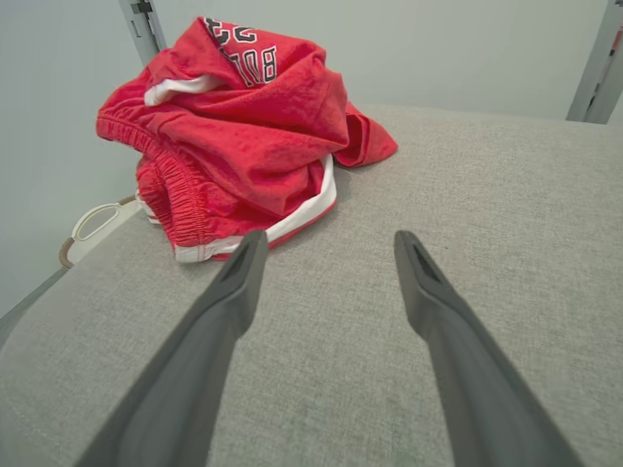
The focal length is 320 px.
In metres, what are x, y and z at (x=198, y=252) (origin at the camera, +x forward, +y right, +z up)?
(0.221, -0.078, -0.013)

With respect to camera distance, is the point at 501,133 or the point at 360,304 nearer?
the point at 360,304

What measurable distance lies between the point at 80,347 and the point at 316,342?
15.5 centimetres

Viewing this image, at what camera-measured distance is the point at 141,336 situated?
0.673 feet

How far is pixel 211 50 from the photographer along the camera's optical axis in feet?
0.694

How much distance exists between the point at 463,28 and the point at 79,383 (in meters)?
0.746

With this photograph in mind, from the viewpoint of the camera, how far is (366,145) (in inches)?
11.25

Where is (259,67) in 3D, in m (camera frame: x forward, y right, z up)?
(0.212, -0.035, 0.113)

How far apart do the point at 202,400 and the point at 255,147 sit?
0.171m

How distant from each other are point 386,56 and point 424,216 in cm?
55.0

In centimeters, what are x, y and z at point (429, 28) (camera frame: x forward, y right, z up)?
(58.8, 23.1, 40.1)

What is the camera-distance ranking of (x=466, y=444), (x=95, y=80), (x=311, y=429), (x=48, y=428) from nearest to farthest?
(x=466, y=444) < (x=311, y=429) < (x=48, y=428) < (x=95, y=80)

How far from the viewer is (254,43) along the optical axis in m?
0.211

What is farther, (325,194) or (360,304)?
(325,194)

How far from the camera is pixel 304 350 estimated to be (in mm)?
184

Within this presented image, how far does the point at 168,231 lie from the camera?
248mm

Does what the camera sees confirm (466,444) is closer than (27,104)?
Yes

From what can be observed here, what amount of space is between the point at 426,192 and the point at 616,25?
570 millimetres

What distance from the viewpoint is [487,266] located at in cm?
20.4

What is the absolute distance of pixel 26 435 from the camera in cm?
18.4

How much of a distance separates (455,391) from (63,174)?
31.08 inches

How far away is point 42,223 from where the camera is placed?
0.614 m

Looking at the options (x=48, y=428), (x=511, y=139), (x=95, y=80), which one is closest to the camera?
(x=48, y=428)
